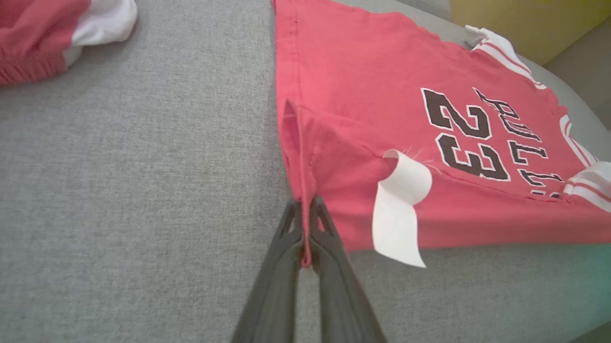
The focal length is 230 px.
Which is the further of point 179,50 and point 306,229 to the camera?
point 179,50

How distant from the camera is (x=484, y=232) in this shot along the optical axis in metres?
0.157

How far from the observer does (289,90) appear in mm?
162

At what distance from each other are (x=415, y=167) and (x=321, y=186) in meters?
0.047

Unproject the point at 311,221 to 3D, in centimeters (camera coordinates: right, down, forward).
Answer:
(0.2, 1.5, 8.7)

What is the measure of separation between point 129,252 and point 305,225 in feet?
0.298

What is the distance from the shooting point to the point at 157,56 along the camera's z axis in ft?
0.501

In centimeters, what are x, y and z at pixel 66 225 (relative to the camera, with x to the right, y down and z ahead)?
(-11.4, 2.1, 10.6)

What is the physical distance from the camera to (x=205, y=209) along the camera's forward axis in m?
0.127

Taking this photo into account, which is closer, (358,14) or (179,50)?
(179,50)

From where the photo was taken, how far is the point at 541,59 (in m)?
0.615

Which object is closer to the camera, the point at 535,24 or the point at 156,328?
the point at 156,328

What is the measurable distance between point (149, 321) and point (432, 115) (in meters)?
0.253

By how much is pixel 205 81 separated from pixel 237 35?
5.8 centimetres

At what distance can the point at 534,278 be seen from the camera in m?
0.194

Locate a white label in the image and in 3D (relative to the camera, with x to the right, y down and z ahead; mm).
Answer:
(398, 212), at (46, 15, 116)

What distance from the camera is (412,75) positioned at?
23.0 centimetres

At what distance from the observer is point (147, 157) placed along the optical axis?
127mm
